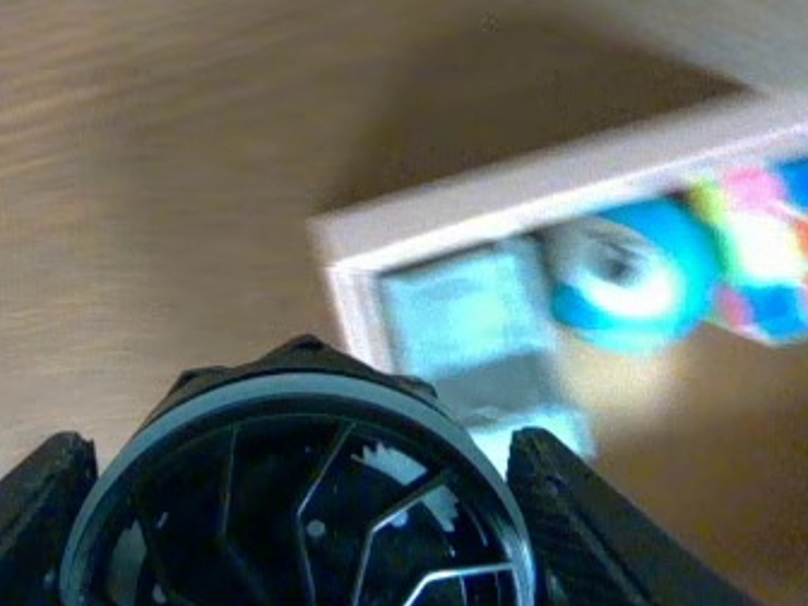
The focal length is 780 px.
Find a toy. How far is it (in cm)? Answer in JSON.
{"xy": [633, 256], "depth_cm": 24.8}
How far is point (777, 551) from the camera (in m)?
0.317
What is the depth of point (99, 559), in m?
0.081
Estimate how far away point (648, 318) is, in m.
0.251
